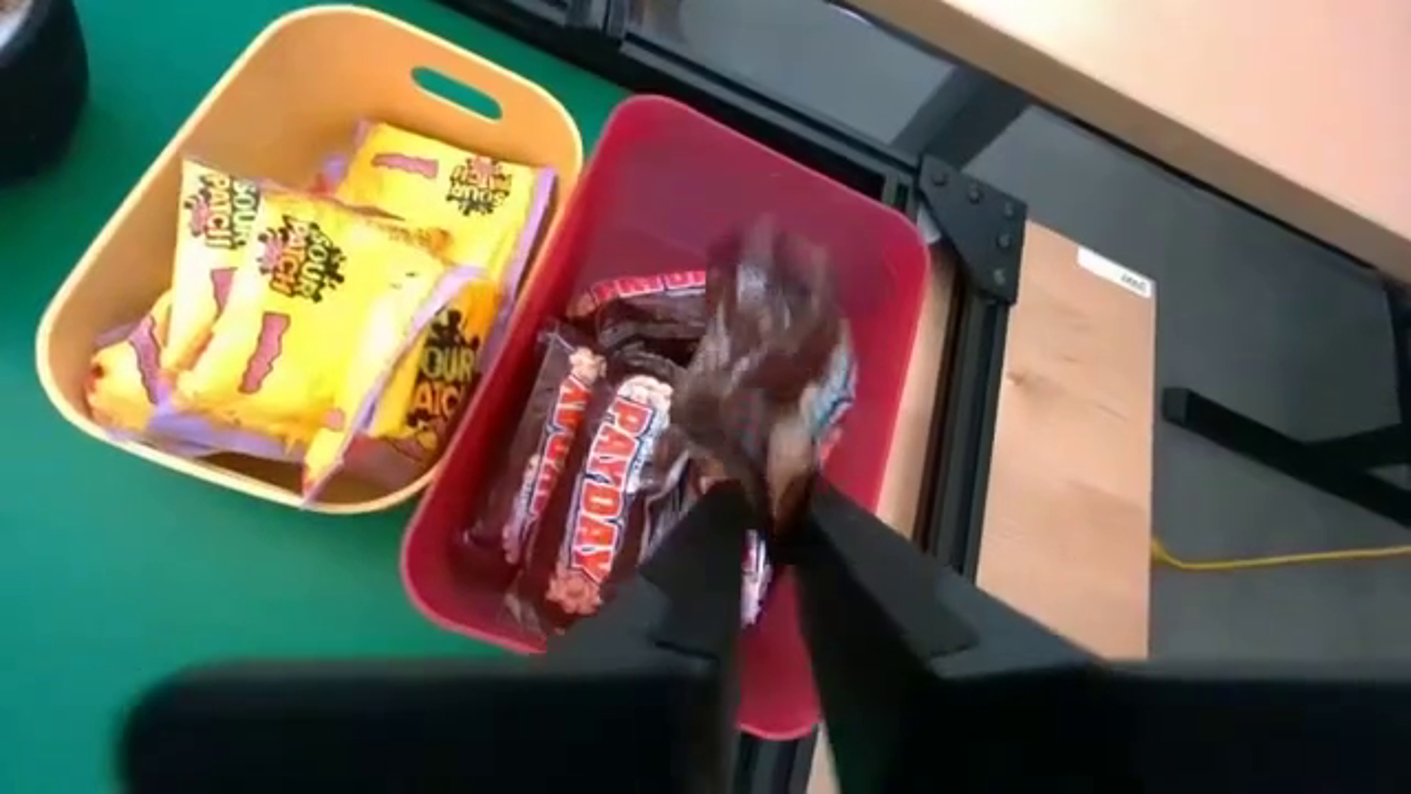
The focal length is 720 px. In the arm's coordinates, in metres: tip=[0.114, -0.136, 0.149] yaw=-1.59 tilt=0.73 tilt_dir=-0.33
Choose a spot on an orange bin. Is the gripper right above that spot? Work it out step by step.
Orange bin: at (155, 265)
Spot straight below the gripper: (611, 587)
Gap right in the picture ≈ -0.142 m
Gap up in the picture ≈ 0.081 m
Picture right, in the arm's axes = (cos(yaw), sin(yaw)) = (cos(-1.59), sin(-1.59)) = (-0.019, -1.000)
Picture up, in the arm's axes = (-sin(yaw), cos(yaw)) = (1.000, -0.019)
Move = gap right × picture right + gap up × picture up = -0.142 × (-0.019, -1.000) + 0.081 × (1.000, -0.019) = (0.084, 0.140) m
Target = tip + move = (0.114, -0.136) + (0.084, 0.140) = (0.198, 0.004) m
Distance to move = √(0.084² + 0.140²) = 0.163 m
Lined up (within 0.02 m)? 0.163 ≥ 0.02, so no
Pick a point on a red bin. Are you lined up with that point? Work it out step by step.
Red bin: at (871, 243)
Spot straight below the gripper: (611, 587)
Gap right in the picture ≈ 0.090 m
Gap up in the picture ≈ 0.128 m
Picture right, in the arm's axes = (cos(yaw), sin(yaw)) = (cos(-1.59), sin(-1.59)) = (-0.019, -1.000)
Picture up, in the arm's axes = (-sin(yaw), cos(yaw)) = (1.000, -0.019)
Move = gap right × picture right + gap up × picture up = 0.090 × (-0.019, -1.000) + 0.128 × (1.000, -0.019) = (0.126, -0.092) m
Target = tip + move = (0.114, -0.136) + (0.126, -0.092) = (0.240, -0.228) m
Distance to move = √(0.126² + (-0.092)²) = 0.156 m
Lined up (within 0.02 m)? 0.156 ≥ 0.02, so no
